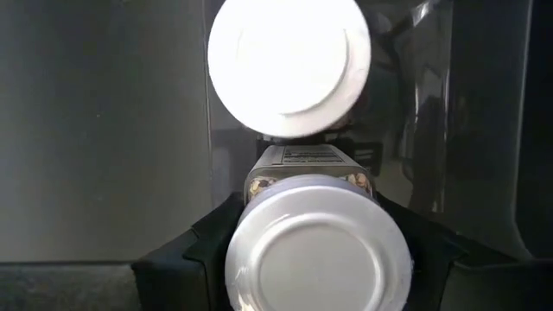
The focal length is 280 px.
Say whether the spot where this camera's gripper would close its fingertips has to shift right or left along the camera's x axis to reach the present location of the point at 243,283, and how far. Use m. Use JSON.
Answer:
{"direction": "left", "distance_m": 0.019}

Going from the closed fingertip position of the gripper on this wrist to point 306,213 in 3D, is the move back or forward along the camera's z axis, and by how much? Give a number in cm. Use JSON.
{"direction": "back", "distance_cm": 4.3}

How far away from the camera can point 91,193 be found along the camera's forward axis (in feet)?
0.693

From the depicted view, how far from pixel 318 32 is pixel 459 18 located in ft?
0.524

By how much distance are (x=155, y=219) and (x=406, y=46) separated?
0.711 feet

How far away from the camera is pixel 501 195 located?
195 mm

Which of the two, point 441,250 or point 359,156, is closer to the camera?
point 441,250

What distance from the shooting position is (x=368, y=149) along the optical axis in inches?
7.66

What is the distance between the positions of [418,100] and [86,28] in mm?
239

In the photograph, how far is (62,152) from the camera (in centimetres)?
20.9

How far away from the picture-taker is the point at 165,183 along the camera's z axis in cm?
20.7

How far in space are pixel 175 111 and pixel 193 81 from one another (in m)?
0.025

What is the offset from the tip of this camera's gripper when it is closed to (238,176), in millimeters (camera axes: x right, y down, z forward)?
(-39, -6, 93)

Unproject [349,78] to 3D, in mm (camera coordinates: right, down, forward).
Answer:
(20, -23, 79)

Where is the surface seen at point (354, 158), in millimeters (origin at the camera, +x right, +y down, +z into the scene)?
(53, 0, 196)

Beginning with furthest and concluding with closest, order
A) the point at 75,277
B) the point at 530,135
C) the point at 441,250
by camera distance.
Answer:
the point at 530,135, the point at 441,250, the point at 75,277

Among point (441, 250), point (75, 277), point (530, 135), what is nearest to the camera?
point (75, 277)

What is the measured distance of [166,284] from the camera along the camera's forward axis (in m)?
0.042

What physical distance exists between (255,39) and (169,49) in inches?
5.70

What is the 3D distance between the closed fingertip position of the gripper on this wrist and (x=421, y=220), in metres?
0.043

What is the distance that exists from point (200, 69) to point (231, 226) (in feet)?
0.499

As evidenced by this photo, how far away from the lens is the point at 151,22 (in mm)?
196

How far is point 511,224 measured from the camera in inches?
7.81

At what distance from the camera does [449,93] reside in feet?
0.615

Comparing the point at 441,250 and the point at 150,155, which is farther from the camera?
the point at 150,155

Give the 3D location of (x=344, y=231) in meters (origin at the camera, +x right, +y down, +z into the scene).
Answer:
(0.015, 0.017, 0.065)

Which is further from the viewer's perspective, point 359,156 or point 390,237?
point 359,156
